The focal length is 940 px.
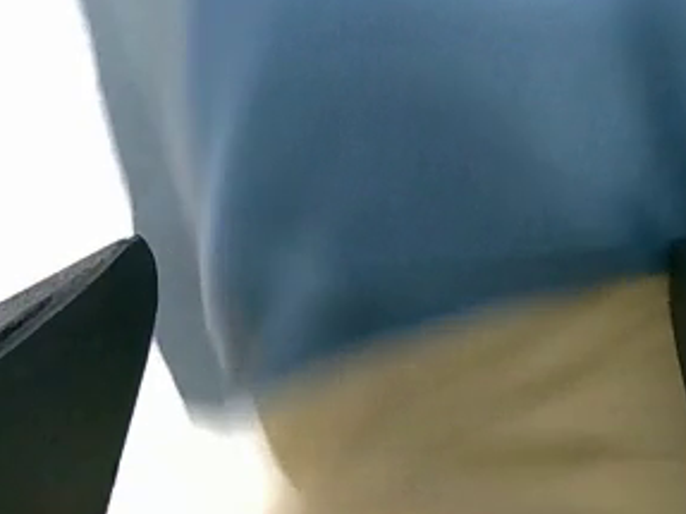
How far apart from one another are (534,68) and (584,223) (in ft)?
0.082

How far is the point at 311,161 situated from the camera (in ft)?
0.478

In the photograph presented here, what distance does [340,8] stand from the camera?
0.453 feet

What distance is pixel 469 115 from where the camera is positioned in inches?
5.46

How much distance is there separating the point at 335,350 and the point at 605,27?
6.5cm

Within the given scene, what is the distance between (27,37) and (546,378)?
0.640 feet

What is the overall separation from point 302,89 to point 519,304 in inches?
1.85

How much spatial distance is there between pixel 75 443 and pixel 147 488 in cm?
18.3

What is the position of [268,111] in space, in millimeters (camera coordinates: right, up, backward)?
(-11, 23, -145)

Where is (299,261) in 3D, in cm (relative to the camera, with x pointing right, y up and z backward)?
(-0.6, 0.0, -15.0)

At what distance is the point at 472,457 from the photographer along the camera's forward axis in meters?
0.150

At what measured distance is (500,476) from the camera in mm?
149

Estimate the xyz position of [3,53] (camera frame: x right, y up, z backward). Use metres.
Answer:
(-0.096, 0.059, -0.275)

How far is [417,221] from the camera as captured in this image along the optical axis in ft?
0.474

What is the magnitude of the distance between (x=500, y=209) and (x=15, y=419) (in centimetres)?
7.2

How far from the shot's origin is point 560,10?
0.434 feet

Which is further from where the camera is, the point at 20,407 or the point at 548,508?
the point at 548,508

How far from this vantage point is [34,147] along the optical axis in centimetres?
28.0

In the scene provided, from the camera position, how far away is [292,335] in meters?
0.154
